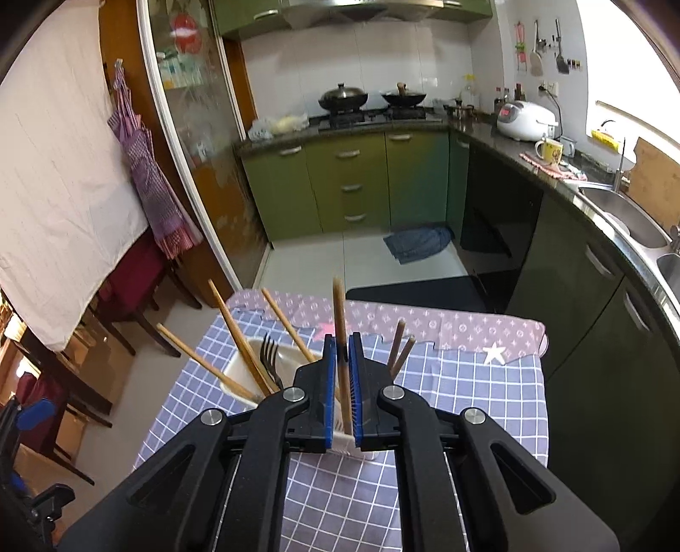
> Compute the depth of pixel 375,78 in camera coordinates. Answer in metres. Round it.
1.5 metres
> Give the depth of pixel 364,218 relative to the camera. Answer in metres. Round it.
1.7 metres
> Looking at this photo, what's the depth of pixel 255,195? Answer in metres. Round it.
1.6 metres
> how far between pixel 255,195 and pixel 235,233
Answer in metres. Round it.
0.4 metres
